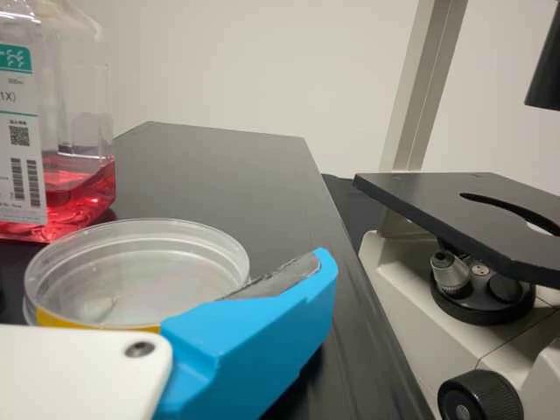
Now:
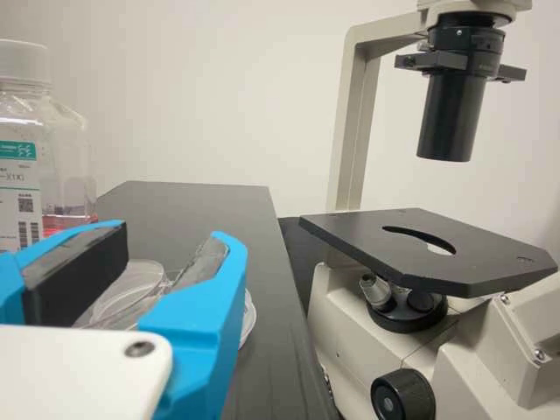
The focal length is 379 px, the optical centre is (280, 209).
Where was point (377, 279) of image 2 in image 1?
[455, 259]
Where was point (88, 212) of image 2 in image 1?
[103, 153]
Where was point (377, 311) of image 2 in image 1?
[445, 296]
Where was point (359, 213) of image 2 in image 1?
[423, 174]
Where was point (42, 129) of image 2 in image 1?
[39, 29]
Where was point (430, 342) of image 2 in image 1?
[513, 339]
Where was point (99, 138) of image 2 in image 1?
[118, 75]
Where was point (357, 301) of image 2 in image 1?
[416, 279]
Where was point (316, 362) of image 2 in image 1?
[413, 382]
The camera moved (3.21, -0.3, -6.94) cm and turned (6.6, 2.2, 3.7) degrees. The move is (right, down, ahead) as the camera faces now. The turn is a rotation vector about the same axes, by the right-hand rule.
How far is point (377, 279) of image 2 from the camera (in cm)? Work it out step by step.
Same point in image 1: (455, 259)
Lens distortion: small
Corrected for the turn = (455, 259) rotated by (-6.6, -2.2, -3.7) degrees = (445, 292)
Parallax in x = 445 - 377 = 68 px
Pixels from centre = 445 - 280 = 165 px
Depth = (focal length * move right - pixels from centre * move ahead) / parallax = (379 * 3.21 - 165 * (-6.94)) / 68 = (1216.59 - (-1145.1)) / 68 = 2361.69 / 68 = 34.7 cm
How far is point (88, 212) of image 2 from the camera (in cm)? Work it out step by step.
Same point in image 1: (103, 153)
Lens distortion: small
Corrected for the turn = (103, 153) rotated by (-6.6, -2.2, -3.7) degrees = (85, 208)
Parallax in y = 208 - 212 = -4 px, too small to triangulate
Estimated depth: about 31.2 cm
